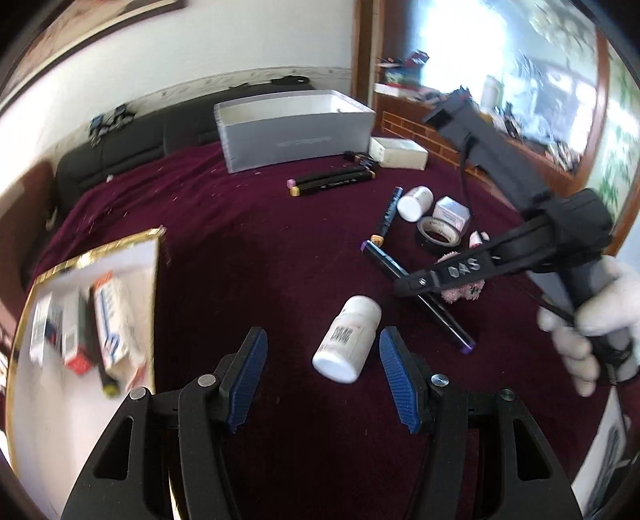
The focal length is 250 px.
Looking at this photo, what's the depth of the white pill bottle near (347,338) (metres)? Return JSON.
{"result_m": 0.151}

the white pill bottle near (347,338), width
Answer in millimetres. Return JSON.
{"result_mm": 31}

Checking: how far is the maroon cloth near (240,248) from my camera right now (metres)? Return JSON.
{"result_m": 0.253}

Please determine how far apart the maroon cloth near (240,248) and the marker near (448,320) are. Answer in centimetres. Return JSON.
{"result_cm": 21.6}

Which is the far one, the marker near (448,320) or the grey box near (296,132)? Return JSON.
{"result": "grey box"}

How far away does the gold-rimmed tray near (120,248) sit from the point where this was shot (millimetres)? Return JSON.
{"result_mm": 203}

